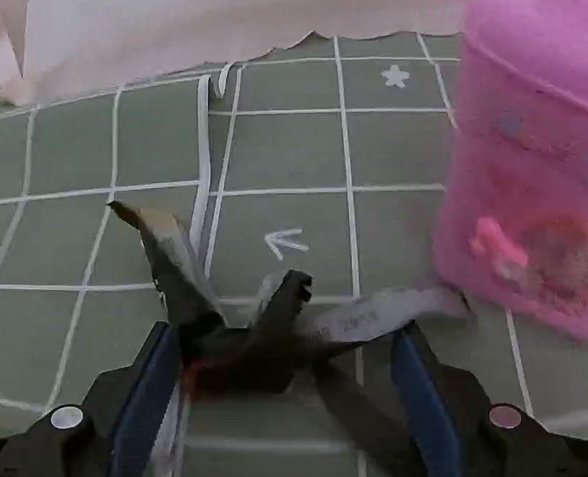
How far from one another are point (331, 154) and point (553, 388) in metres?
0.12

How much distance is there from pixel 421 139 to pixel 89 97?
0.15 metres

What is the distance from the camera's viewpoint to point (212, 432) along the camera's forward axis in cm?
11.4

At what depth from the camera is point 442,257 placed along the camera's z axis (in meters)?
0.13

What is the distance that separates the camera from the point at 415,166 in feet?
0.56

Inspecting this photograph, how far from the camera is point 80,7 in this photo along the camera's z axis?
0.692 feet

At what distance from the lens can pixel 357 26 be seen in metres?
0.23

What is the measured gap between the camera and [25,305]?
0.470ft

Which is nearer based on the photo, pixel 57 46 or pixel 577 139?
pixel 577 139

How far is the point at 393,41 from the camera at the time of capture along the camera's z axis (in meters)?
0.23

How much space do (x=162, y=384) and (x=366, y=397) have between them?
0.06 meters

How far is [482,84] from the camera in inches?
2.99

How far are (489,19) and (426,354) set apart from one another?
7.4 centimetres

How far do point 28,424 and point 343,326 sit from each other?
0.348 feet

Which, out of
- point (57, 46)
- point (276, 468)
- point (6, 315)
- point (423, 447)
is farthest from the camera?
point (57, 46)

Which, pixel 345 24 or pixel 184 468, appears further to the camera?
pixel 345 24

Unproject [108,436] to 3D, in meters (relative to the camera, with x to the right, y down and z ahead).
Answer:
(-0.035, 0.038, 0.072)

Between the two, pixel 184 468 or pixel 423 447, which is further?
pixel 184 468

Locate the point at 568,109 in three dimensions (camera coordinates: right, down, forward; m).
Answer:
(0.047, -0.022, 0.063)

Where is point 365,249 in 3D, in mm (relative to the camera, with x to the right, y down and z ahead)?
(24, 4, 148)

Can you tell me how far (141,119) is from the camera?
0.577ft

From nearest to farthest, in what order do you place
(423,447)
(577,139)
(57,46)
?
(577,139), (423,447), (57,46)

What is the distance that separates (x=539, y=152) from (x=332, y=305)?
0.08m
